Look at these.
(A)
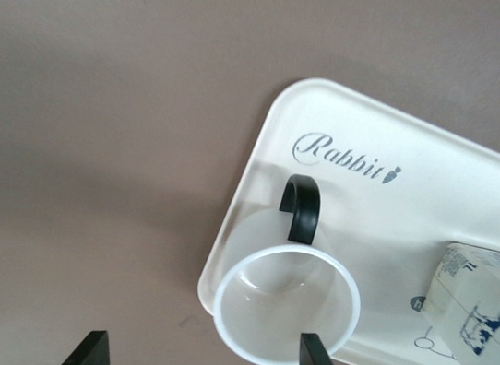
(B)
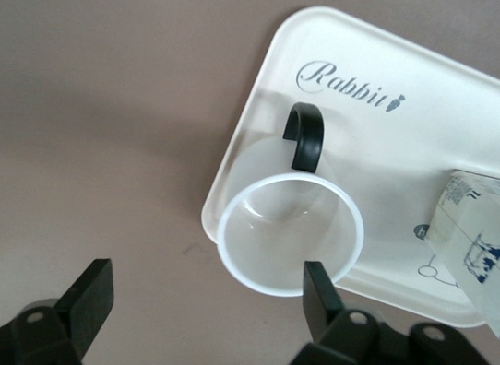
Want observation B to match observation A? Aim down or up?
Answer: up
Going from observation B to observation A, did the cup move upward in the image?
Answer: no
